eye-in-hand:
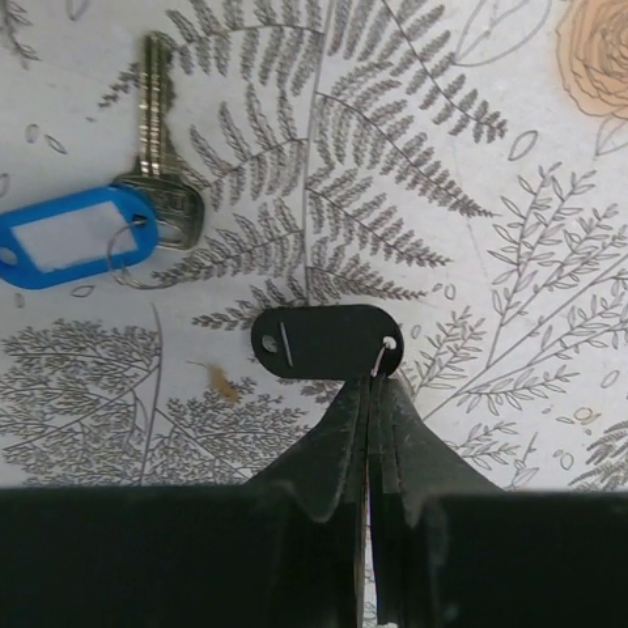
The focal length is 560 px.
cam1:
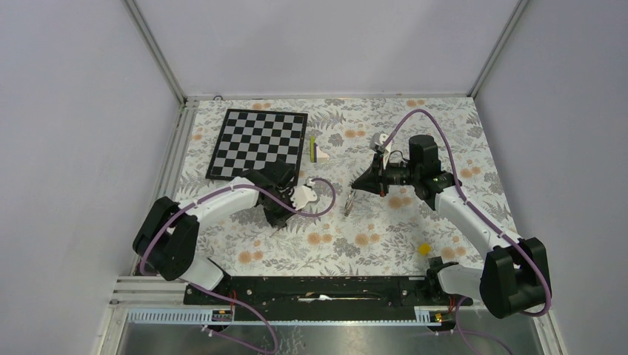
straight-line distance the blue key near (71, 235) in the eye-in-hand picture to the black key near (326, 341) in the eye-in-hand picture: 7 centimeters
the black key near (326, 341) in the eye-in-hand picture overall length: 5 centimeters
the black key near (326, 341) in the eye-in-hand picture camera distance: 17 centimeters
